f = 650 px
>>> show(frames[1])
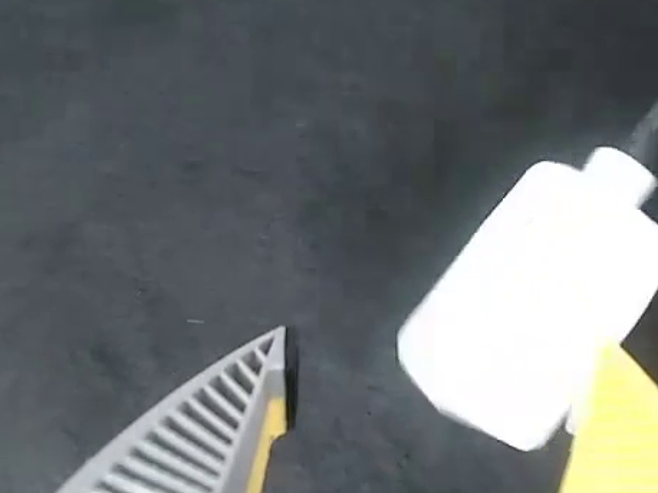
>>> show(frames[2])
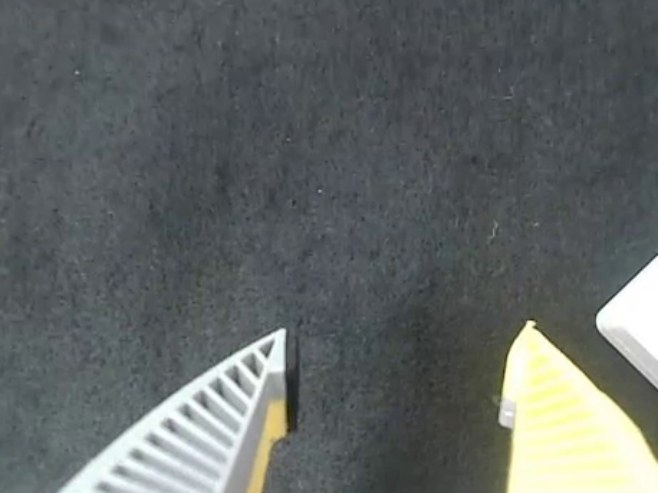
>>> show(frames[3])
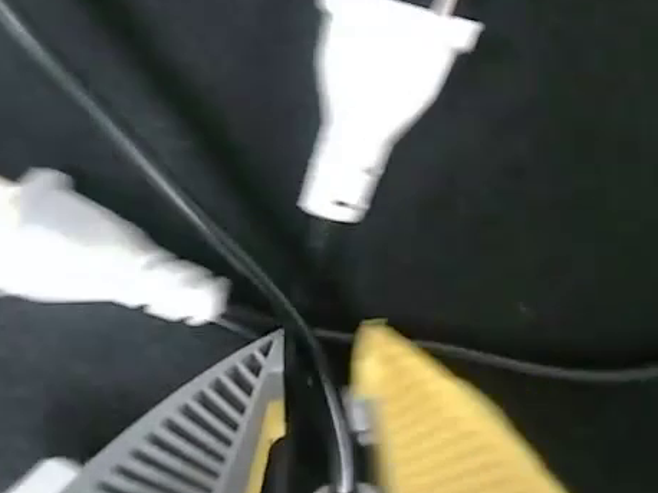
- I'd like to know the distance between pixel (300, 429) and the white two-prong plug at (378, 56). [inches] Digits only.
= 2.5
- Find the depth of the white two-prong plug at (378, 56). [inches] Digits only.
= 3.8
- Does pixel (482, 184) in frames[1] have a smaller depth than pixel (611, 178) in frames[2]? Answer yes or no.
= yes
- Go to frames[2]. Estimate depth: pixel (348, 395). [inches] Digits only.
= 6.2
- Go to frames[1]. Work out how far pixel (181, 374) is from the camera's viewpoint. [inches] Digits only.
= 6.3
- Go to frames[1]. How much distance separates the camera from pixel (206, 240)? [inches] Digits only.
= 6.1
